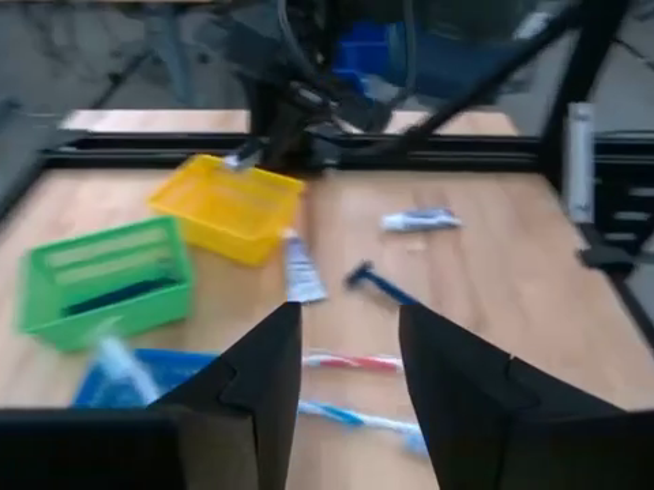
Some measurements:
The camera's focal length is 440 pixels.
> For a student exercise: find the displacement, in the gripper frame, from the fingertips to the blue basket at <175, 365>. Use cm. A rough figure will do.
12 to the left, then 15 down, then 20 forward
